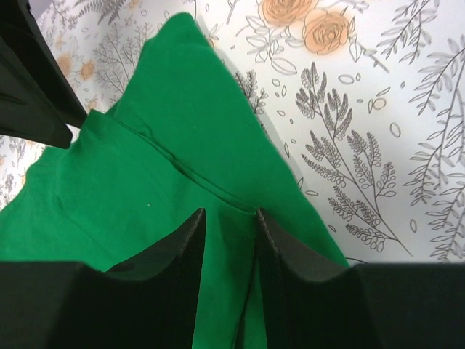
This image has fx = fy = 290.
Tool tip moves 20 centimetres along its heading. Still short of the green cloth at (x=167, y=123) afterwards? no
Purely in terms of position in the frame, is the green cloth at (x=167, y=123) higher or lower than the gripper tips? higher
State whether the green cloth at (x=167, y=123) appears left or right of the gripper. left
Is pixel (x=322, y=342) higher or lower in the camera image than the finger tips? lower
